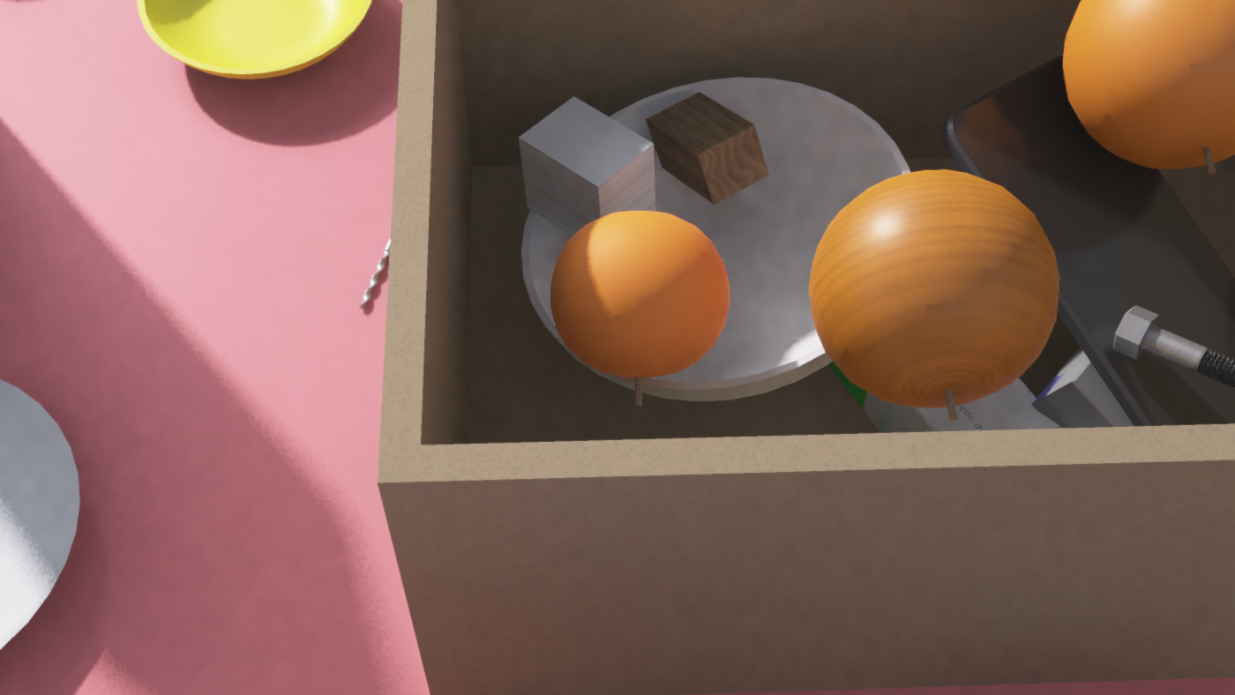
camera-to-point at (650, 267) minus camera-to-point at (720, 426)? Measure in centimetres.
-11.0 cm.
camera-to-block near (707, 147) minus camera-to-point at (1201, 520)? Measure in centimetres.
12.8 cm.
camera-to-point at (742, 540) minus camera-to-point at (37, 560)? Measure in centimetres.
-11.7 cm.
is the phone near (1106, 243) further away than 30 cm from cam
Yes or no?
Yes.
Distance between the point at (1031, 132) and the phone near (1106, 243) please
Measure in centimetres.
Around 5.1 cm, point to point.
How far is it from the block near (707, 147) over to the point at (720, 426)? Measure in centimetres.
Roughly 11.4 cm in a straight line.
